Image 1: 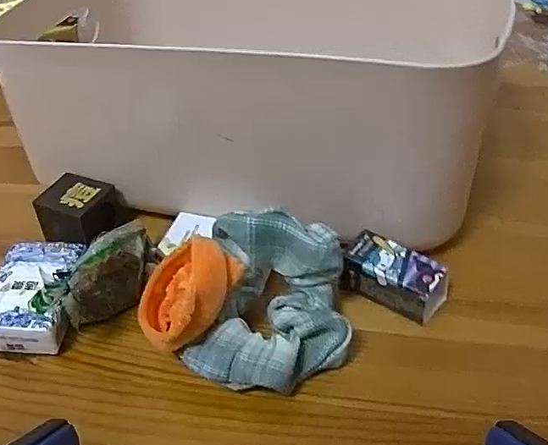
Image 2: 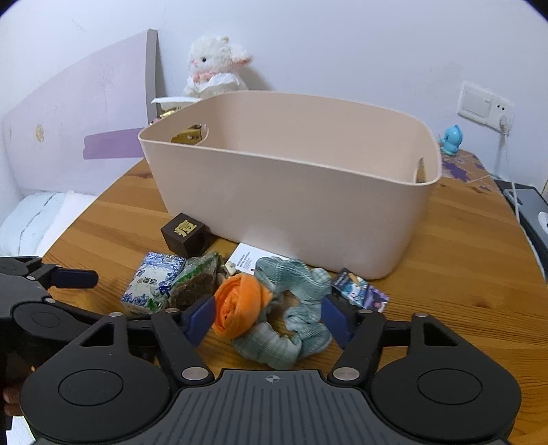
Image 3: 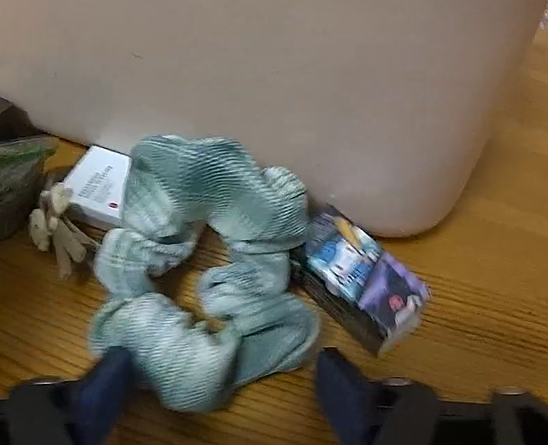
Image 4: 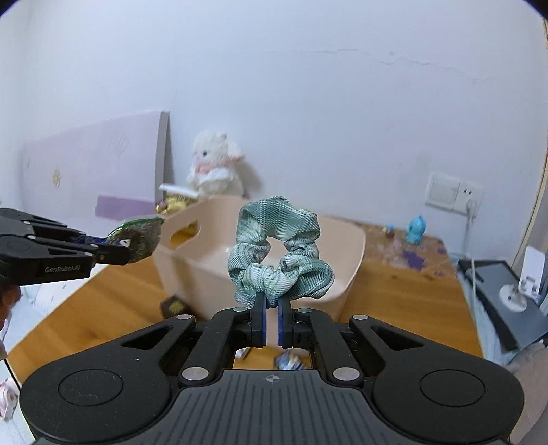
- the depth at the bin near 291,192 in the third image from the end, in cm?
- 17.7 centimeters
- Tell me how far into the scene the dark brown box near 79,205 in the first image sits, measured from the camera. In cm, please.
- 33.7 centimeters
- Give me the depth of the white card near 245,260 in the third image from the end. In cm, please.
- 23.7 centimeters
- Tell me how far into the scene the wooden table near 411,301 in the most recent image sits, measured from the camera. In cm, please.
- 40.0 centimeters
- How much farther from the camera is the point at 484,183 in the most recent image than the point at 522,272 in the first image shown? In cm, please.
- 17.9 centimeters
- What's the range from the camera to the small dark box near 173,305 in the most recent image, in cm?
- 34.5 centimeters
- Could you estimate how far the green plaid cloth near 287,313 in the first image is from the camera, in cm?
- 27.4 centimeters
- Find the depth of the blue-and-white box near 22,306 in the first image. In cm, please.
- 29.1 centimeters
